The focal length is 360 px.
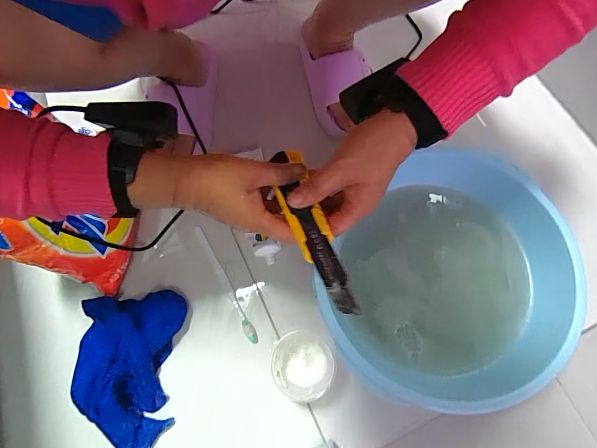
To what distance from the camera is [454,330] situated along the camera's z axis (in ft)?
1.413

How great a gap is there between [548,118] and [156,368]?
0.683m

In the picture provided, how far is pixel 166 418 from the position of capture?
0.450 m

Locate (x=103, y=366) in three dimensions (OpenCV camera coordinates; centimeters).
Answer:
(-23.3, 17.0, 43.7)

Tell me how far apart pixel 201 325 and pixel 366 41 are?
60.2 cm

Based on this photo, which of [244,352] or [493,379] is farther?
[244,352]

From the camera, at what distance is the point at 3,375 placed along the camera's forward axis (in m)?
0.469

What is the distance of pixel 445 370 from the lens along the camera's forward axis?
40.7 cm

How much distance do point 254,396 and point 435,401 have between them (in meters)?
0.221

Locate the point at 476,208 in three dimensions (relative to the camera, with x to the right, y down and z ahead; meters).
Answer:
(0.238, -0.021, 0.470)

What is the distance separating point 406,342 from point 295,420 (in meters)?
0.168

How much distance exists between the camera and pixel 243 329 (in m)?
0.472

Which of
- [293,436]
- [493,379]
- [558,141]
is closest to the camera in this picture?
[493,379]

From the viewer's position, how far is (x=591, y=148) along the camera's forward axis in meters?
0.538

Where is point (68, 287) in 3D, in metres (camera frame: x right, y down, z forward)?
(-0.316, 0.088, 0.505)

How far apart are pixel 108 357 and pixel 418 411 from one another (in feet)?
1.243

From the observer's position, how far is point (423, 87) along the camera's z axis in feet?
0.880

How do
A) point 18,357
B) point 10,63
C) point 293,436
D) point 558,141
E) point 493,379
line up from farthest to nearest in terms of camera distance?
1. point 558,141
2. point 18,357
3. point 293,436
4. point 493,379
5. point 10,63

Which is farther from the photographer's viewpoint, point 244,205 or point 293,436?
point 293,436

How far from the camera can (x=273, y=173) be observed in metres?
0.322

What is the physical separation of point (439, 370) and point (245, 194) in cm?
30.1

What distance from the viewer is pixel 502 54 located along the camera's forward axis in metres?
0.252

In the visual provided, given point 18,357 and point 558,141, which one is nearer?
point 18,357
